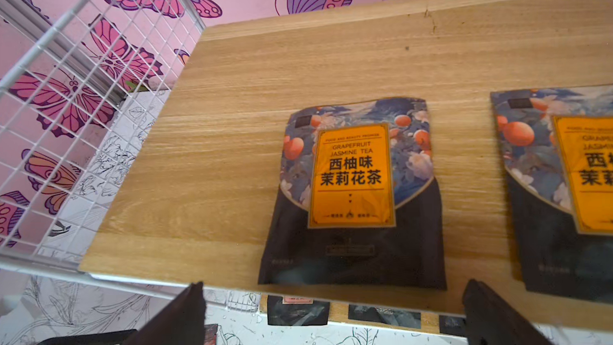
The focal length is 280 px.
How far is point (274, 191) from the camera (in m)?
0.148
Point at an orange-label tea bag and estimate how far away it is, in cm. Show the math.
Pixel: (353, 176)
Edges: (350, 127), (351, 227)
Apparent size = √((351 - 350)² + (227 - 127)²) = 100 px
Physical size ≈ 5.0 cm
Distance = focal length · physical size / apparent size = 280 · 5.0 / 100 = 14.0 cm
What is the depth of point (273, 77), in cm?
20.3
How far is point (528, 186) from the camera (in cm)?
11.5
